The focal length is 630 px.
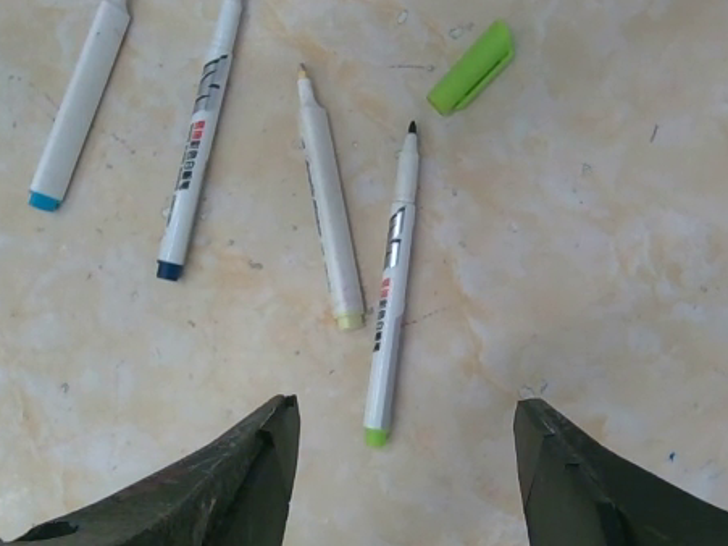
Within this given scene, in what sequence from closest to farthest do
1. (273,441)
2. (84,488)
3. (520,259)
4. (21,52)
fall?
(273,441)
(520,259)
(84,488)
(21,52)

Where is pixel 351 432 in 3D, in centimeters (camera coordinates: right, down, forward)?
(-0.5, 6.7, 26.5)

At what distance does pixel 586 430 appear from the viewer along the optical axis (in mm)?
249

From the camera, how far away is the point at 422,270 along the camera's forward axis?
26.5 cm

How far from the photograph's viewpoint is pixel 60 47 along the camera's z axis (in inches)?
11.82

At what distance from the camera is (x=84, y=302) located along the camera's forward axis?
28.9 centimetres

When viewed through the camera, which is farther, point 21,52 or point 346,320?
point 21,52

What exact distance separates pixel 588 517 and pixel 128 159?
26.0cm

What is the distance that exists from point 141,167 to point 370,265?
11.0 cm

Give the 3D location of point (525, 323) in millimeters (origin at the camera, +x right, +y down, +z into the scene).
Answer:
(67, 21, 256)

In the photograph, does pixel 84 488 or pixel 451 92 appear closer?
pixel 451 92

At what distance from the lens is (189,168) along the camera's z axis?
0.904 feet

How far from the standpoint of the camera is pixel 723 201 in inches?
9.73

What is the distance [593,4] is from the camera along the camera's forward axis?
0.861ft

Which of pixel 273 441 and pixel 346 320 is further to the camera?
pixel 346 320

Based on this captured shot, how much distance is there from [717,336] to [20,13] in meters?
0.333

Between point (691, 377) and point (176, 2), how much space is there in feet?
0.891

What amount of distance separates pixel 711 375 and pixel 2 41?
34.0 cm

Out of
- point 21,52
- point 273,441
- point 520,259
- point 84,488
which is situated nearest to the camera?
point 273,441

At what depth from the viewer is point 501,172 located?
26.3cm

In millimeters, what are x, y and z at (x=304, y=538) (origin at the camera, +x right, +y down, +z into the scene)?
(-25, 113, 264)

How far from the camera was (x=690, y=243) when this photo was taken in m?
0.248

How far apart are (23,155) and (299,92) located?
128 mm
